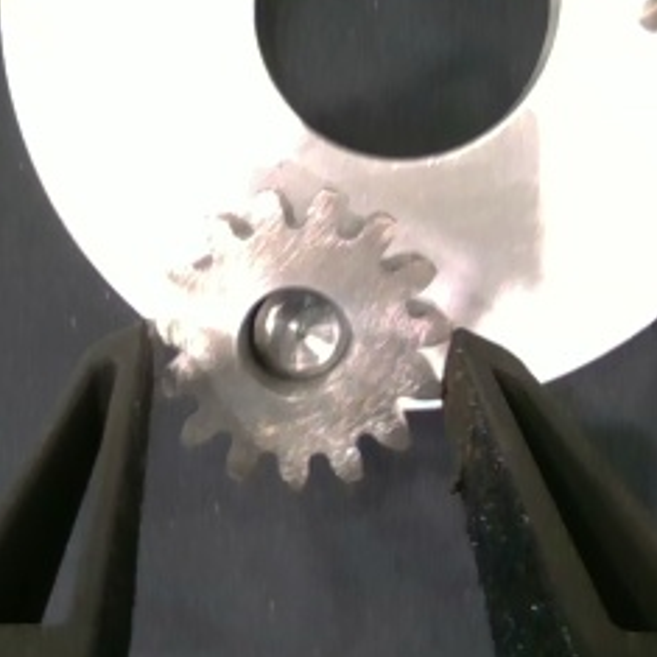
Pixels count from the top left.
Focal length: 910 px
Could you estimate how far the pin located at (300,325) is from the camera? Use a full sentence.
The camera is separated from the pin located at (300,325) by 12.5 centimetres.

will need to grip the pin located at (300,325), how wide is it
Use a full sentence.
The span of the pin located at (300,325) from edge to edge is 1.4 centimetres.

